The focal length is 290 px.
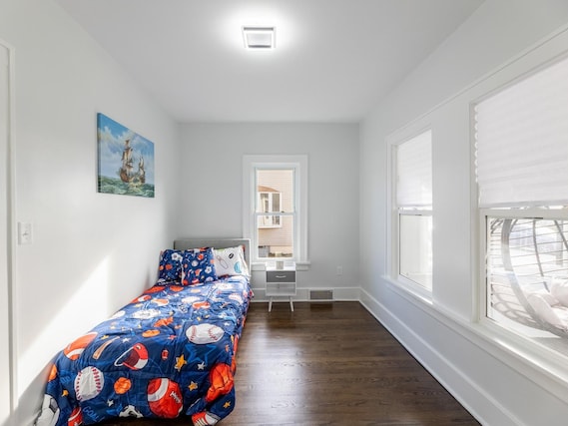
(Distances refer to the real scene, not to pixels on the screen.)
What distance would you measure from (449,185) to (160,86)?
2.75 m

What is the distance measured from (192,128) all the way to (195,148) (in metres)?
0.28

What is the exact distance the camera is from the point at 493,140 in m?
1.77

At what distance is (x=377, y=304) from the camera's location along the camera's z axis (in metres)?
3.50

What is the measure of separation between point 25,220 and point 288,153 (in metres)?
3.12

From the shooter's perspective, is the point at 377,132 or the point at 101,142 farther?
the point at 377,132

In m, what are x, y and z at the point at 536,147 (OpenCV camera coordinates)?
(1.28, -0.33, 1.51)

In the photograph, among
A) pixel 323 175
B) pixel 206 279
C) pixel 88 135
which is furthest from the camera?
pixel 323 175

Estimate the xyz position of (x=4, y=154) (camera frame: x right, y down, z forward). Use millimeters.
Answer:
(-1369, -289, 1418)

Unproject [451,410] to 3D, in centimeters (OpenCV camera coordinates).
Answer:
(108, 128, 192)

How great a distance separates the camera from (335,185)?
4211mm

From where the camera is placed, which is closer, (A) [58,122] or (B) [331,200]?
(A) [58,122]

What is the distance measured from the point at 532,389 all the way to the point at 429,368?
941 mm

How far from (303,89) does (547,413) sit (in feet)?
9.55

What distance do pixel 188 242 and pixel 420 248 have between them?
282 centimetres

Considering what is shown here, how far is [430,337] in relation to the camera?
93.7 inches

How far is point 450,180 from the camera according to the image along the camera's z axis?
2140mm

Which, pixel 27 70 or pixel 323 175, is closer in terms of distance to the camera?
pixel 27 70

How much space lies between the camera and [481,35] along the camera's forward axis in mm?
1807

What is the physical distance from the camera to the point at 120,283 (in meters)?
2.52

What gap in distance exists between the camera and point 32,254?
1.58 meters

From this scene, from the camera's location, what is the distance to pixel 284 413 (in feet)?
6.22

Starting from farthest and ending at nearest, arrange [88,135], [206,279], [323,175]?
[323,175] > [206,279] > [88,135]
